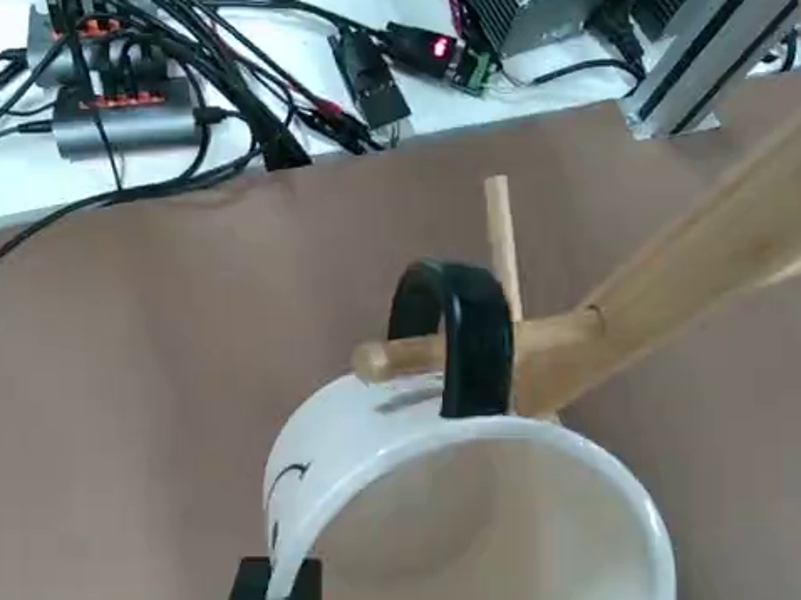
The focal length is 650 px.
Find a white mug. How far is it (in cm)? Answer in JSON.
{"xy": [476, 530], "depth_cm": 21.0}
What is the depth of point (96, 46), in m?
0.43
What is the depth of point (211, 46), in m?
0.42
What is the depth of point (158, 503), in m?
0.38
